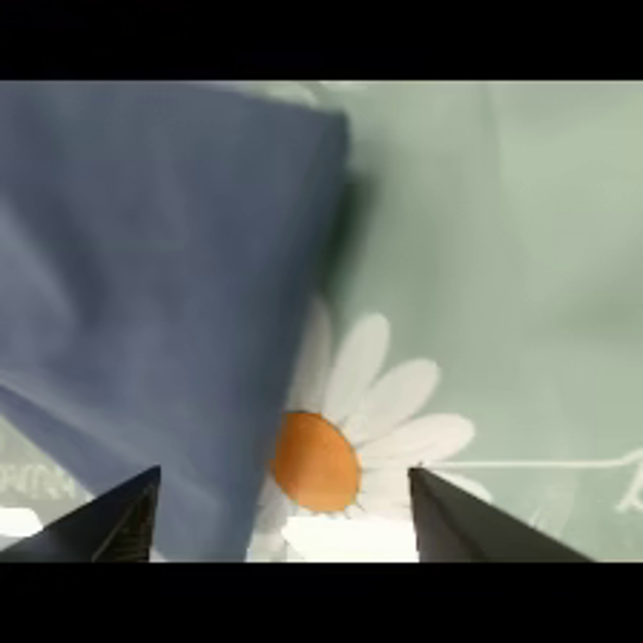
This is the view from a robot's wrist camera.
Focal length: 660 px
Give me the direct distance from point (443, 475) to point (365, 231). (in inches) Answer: ~3.2 inches
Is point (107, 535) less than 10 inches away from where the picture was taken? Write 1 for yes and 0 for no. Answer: 1
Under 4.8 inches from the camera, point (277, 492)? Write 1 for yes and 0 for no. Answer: 0
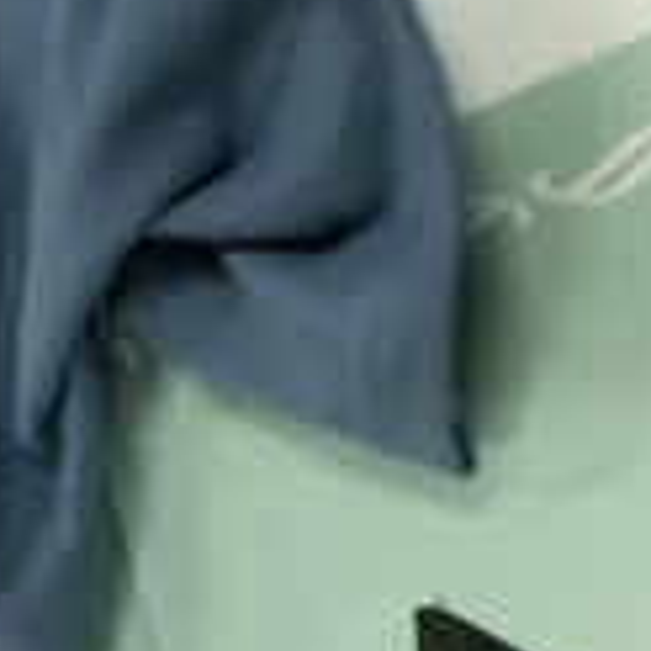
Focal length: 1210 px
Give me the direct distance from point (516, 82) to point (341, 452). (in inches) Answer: ~3.4 inches
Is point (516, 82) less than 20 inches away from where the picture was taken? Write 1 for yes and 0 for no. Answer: 1
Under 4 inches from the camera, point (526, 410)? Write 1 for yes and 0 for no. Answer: 0
